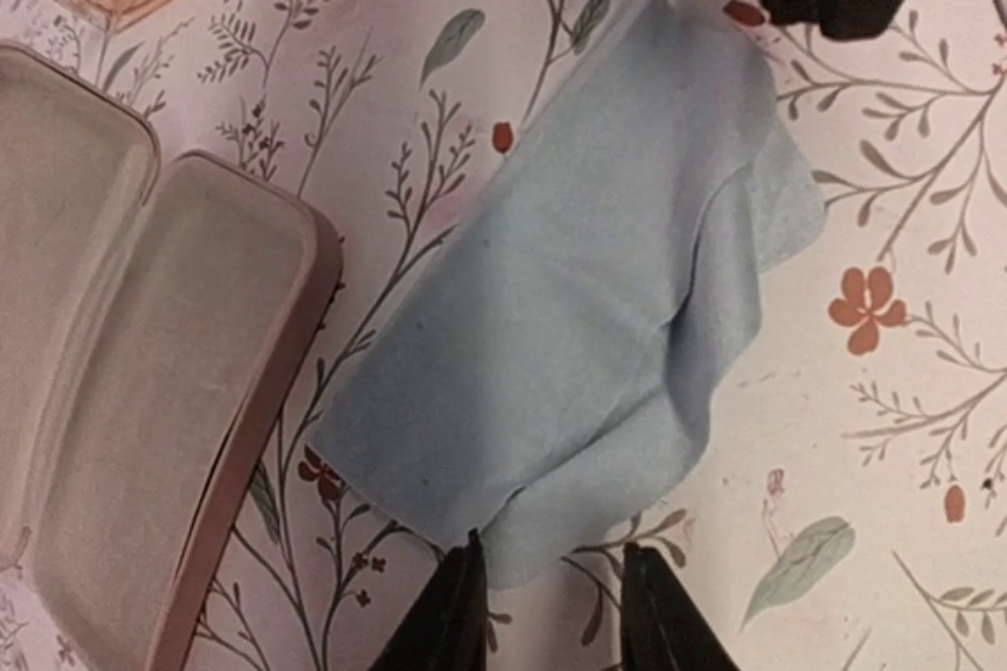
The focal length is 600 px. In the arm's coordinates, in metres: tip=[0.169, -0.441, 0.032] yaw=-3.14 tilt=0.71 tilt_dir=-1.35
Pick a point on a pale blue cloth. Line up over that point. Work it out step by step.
Pale blue cloth: at (528, 404)
Where the gripper would land: (575, 543)
Gap right in the picture ~ -0.010 m
Gap up in the picture ~ 0.030 m
Picture right, in the arm's axes = (cos(yaw), sin(yaw)) = (cos(-3.14), sin(-3.14)) = (-1.000, -0.002)
Picture up, in the arm's axes = (-sin(yaw), cos(yaw)) = (0.002, -1.000)
Move = gap right * picture right + gap up * picture up = -0.010 * (-1.000, -0.002) + 0.030 * (0.002, -1.000) = (0.010, -0.030) m
Target = tip + move = (0.169, -0.441) + (0.010, -0.030) = (0.179, -0.471) m
Length of the move = sqrt(0.010**2 + (-0.030)**2) = 0.032 m
Lined up before the move (within 0.02 m)? 0.032 >= 0.02, so no
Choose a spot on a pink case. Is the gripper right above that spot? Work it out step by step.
Pink case: at (164, 294)
Where the gripper would land: (575, 543)
Gap right in the picture ~ -0.121 m
Gap up in the picture ~ 0.057 m
Picture right, in the arm's axes = (cos(yaw), sin(yaw)) = (cos(-3.14), sin(-3.14)) = (-1.000, -0.002)
Picture up, in the arm's axes = (-sin(yaw), cos(yaw)) = (0.002, -1.000)
Move = gap right * picture right + gap up * picture up = -0.121 * (-1.000, -0.002) + 0.057 * (0.002, -1.000) = (0.121, -0.057) m
Target = tip + move = (0.169, -0.441) + (0.121, -0.057) = (0.290, -0.498) m
Length of the move = sqrt(0.121**2 + (-0.057)**2) = 0.134 m
Lined up (within 0.02 m)? 0.134 >= 0.02, so no
